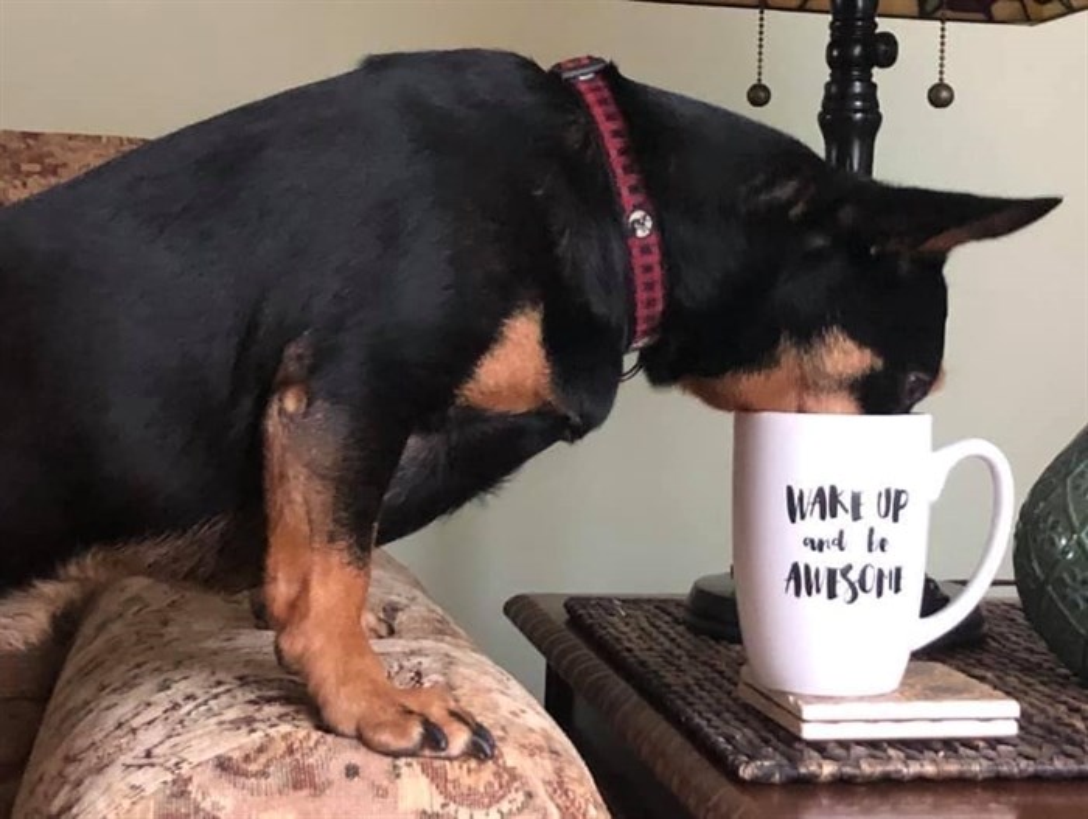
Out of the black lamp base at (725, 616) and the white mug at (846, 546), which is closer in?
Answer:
the white mug
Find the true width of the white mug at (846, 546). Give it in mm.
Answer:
122 mm
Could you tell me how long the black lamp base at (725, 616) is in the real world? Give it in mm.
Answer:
153 mm
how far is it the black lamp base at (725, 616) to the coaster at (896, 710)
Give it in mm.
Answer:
204 mm
